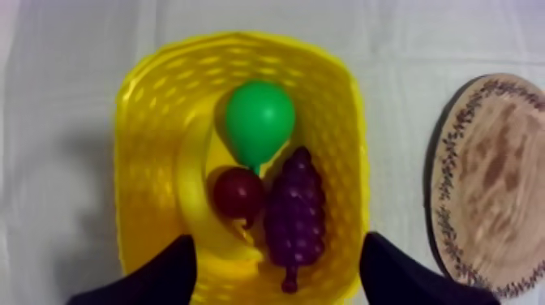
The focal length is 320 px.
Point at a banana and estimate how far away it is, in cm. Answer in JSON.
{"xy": [195, 216], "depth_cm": 30.0}
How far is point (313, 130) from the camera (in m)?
0.287
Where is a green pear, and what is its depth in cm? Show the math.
Position in the image: (259, 120)
Endpoints: (229, 98), (283, 145)
Size in the image = sqrt((283 - 229)**2 + (145 - 98)**2) = 72 px
Physical size ~ 6.5 cm
Distance from the camera = focal length * physical size / size in the image = 320 * 6.5 / 72 = 28.9 cm
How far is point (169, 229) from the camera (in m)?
0.278
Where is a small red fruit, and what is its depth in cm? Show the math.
Position in the image: (238, 192)
Endpoints: (228, 219), (249, 170)
Size in the image = sqrt((249 - 228)**2 + (219 - 170)**2) = 53 px
Physical size ~ 5.0 cm
Distance from the camera = focal length * physical size / size in the image = 320 * 5.0 / 53 = 30.2 cm
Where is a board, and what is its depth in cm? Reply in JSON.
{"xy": [454, 195], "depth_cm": 32.3}
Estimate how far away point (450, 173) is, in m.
0.323
